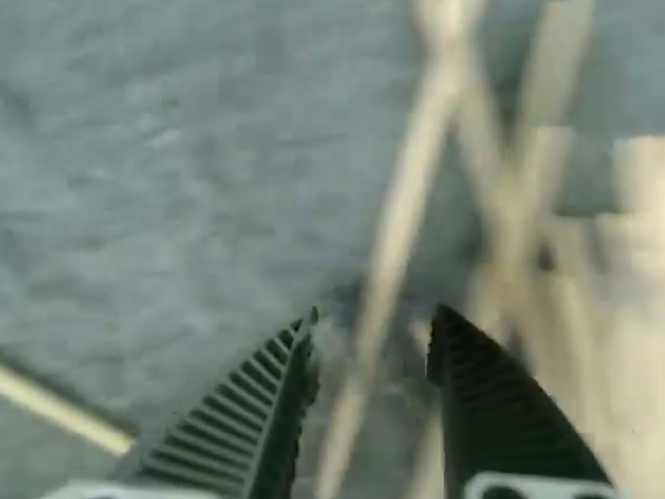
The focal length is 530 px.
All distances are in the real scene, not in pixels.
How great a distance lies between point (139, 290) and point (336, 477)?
0.089 metres

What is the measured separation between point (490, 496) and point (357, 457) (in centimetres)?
10.6

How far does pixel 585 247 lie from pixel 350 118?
76mm

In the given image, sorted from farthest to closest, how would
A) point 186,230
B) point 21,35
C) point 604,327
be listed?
point 604,327 → point 186,230 → point 21,35

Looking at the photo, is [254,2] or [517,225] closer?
[254,2]

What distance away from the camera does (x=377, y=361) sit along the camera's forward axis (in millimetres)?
162

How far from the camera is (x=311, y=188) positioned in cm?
14.0

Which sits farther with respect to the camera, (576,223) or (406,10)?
(576,223)

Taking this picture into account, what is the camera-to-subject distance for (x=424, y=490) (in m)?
0.182

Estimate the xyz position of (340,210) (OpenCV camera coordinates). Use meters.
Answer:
(0.002, -0.011, 0.143)

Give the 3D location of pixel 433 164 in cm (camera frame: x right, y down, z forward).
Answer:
(2.7, -2.3, 14.3)

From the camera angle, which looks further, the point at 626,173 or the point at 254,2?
the point at 626,173

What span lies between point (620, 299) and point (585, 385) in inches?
1.27

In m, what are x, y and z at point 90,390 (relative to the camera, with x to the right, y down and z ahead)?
(-0.067, 0.039, 0.150)

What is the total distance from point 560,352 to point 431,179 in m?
0.073

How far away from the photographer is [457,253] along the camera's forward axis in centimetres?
15.3

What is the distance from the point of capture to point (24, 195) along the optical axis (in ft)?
0.422

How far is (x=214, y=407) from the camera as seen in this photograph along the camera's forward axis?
96 millimetres

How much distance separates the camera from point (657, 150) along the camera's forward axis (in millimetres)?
141

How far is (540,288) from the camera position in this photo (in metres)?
0.161

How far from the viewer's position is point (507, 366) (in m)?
0.105

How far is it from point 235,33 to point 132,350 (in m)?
0.088

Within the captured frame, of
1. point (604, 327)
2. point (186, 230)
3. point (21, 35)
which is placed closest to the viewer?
point (21, 35)
